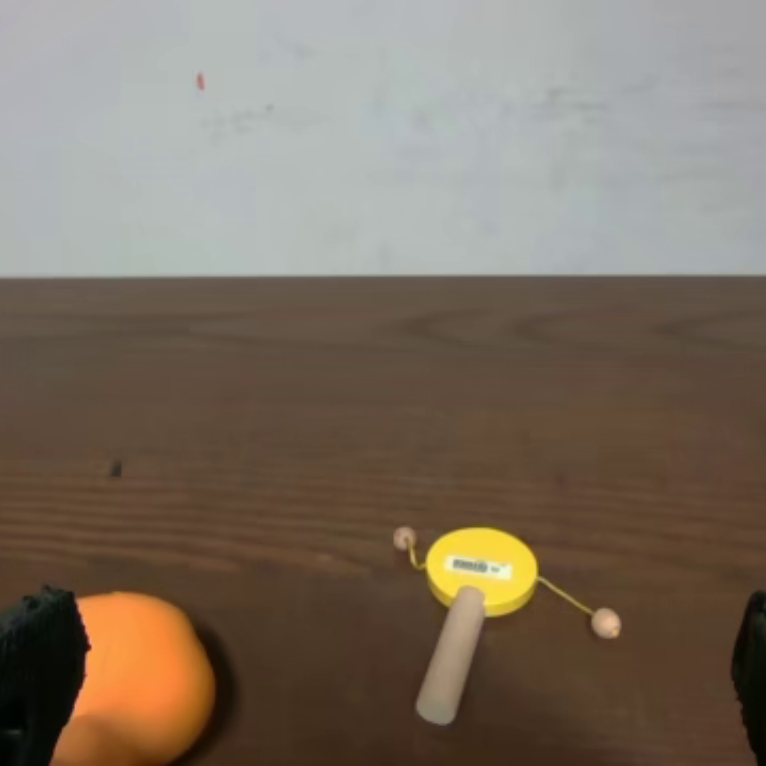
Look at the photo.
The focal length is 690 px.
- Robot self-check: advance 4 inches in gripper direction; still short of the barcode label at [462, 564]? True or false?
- True.
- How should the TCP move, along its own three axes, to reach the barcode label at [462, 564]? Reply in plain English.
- The hand-frame displacement from the fingertips to the barcode label at [462, 564] is 1.1 inches right, 5.4 inches down and 6.8 inches forward.
